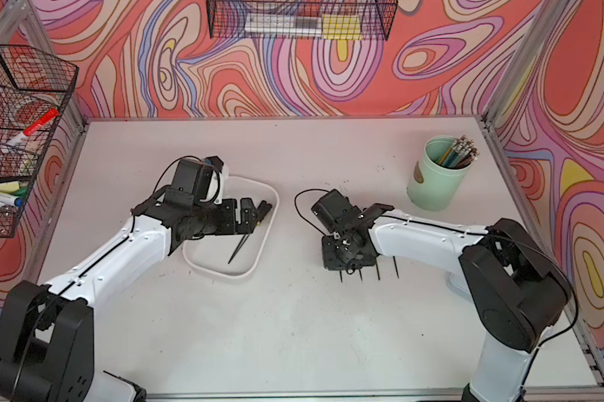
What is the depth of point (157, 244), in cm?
59.1
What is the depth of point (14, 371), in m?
0.441
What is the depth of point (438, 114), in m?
1.267
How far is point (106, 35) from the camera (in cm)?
106.7
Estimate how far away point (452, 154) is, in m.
0.938
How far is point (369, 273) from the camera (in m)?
0.937
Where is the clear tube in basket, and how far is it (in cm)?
(302, 25), 83.4 cm
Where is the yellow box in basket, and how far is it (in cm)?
(332, 22), 92.6 cm
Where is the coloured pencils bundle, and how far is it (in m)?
(460, 152), 0.916 m
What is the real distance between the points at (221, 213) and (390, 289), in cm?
41.7
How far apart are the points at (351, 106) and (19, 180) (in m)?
0.853
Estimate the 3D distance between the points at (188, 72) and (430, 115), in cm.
71.1
